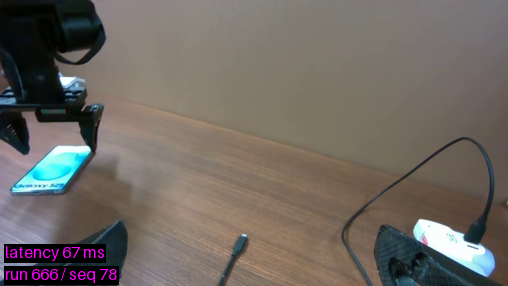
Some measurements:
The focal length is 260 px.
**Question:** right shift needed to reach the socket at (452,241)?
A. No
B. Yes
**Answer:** B

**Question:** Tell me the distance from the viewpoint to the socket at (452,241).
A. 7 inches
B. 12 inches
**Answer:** B

